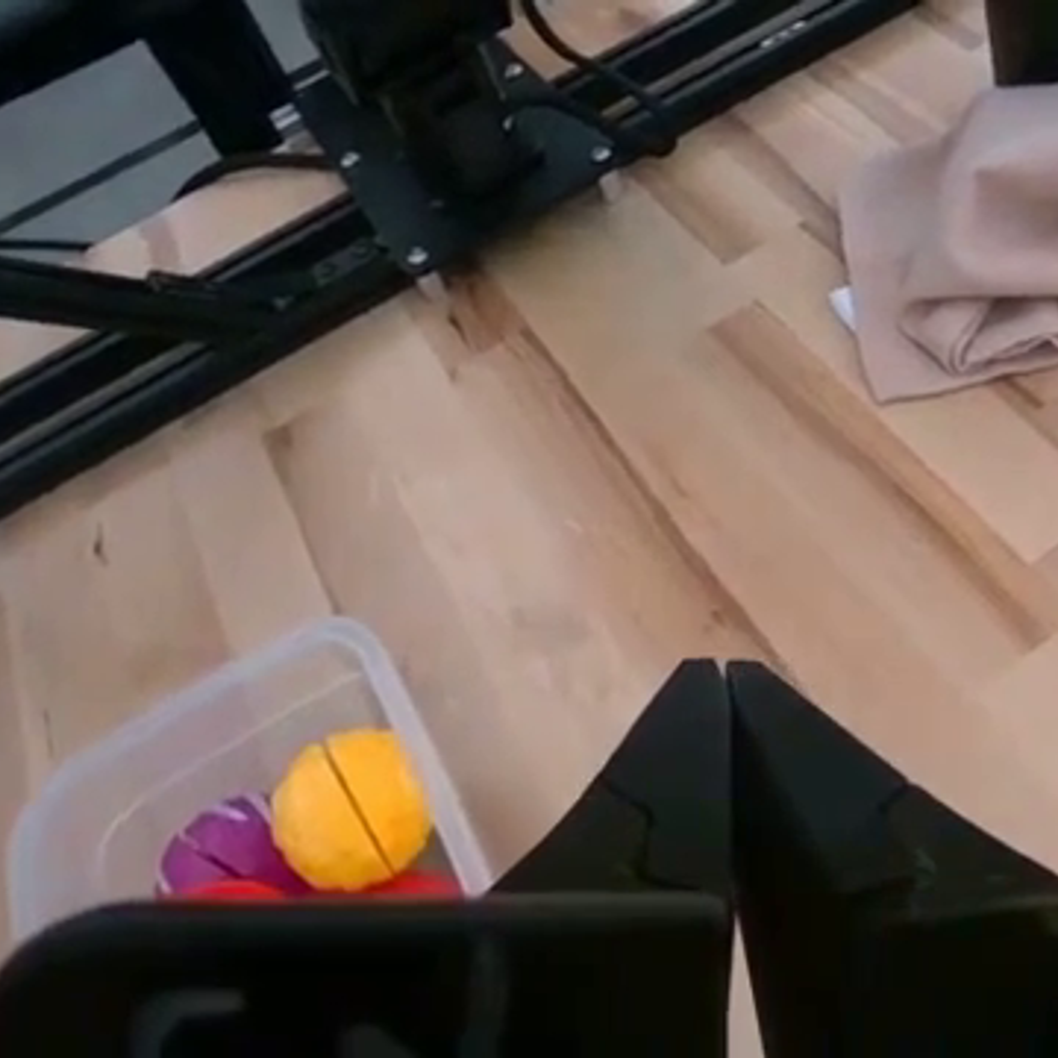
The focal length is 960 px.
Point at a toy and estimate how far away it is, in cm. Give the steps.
Location: (224, 850)
Endpoints: (231, 801), (233, 877)
Apparent size = √((233 - 231)² + (877 - 801)²) = 76 px
Physical size ≈ 2.4 cm
Distance from the camera = focal length · physical size / apparent size = 960 · 2.4 / 76 = 30.3 cm
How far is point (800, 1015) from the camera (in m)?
0.076
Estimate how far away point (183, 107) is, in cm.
77.8
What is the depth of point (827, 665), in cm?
33.9
